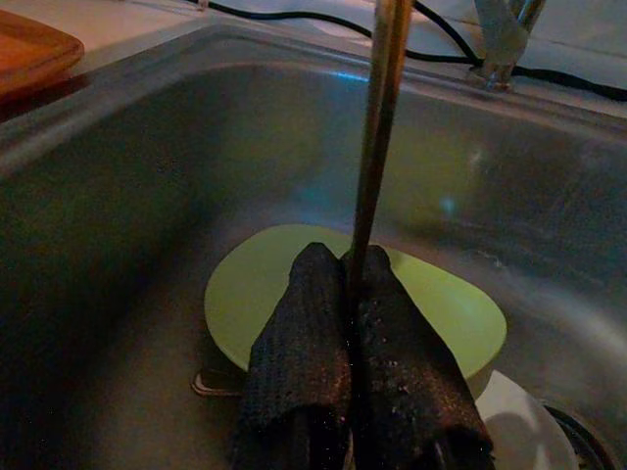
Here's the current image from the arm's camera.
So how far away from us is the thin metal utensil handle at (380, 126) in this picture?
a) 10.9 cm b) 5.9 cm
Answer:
b)
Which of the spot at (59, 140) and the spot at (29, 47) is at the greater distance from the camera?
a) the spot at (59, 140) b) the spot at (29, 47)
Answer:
b)
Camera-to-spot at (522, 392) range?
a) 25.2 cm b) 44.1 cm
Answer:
a)
